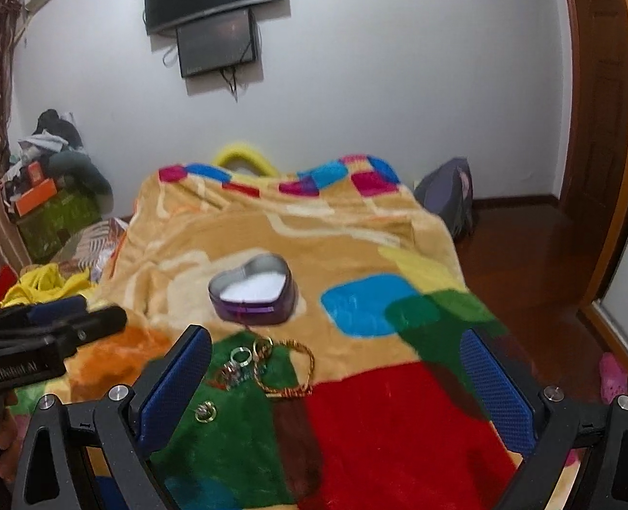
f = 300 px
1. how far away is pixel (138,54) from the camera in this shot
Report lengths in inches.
45.3
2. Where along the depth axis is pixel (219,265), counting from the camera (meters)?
0.425
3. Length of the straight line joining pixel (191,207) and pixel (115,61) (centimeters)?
135.3
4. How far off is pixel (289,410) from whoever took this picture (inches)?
8.4
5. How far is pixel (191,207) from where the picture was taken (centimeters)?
70.7
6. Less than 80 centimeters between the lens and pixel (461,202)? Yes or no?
no
